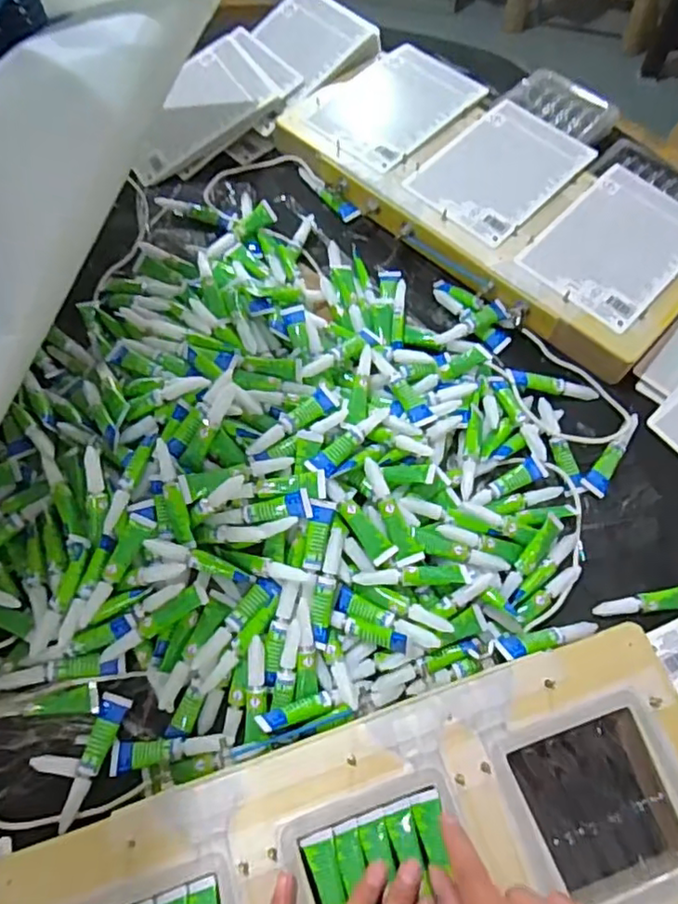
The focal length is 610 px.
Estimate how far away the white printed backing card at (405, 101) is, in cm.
62.5
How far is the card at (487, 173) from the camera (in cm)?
59.3
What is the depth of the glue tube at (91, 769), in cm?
39.4
